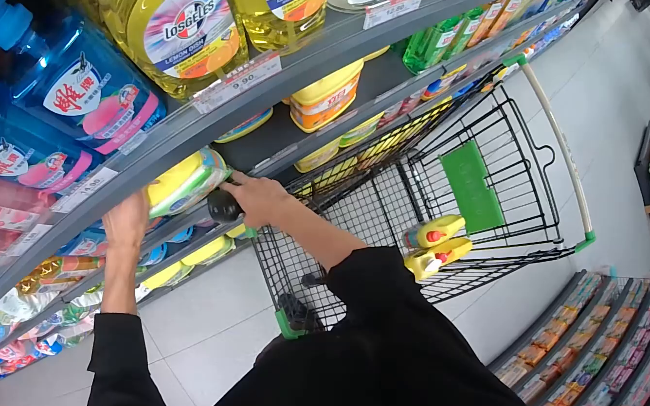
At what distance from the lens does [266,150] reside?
71.8 cm

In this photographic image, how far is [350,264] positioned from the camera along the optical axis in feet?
1.219

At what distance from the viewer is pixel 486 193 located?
31.82 inches

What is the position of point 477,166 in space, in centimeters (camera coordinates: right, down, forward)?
(46.3, -10.4, 81.5)

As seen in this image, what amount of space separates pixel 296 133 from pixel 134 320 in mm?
592

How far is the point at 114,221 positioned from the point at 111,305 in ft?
0.416

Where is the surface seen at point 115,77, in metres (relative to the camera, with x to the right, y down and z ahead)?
(-0.176, -0.109, 0.194)

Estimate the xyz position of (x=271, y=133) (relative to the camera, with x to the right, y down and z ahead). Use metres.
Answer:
(-0.128, -0.169, 0.708)

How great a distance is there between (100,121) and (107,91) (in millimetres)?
35

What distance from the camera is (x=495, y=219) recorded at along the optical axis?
80.5 centimetres

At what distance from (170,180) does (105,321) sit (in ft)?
0.800

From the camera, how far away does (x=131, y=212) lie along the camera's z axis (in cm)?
35.7

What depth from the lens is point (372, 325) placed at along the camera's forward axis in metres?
0.348

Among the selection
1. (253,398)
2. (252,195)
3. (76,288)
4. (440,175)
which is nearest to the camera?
(253,398)

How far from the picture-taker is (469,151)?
821mm

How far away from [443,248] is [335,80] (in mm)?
614

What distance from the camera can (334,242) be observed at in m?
0.387

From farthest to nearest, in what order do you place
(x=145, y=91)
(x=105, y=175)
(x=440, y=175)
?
(x=440, y=175) > (x=105, y=175) > (x=145, y=91)

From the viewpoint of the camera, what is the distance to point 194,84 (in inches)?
12.02

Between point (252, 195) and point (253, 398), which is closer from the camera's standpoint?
point (253, 398)

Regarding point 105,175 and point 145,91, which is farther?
point 105,175

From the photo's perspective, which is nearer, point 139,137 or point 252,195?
point 139,137

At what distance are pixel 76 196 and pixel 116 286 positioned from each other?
158mm
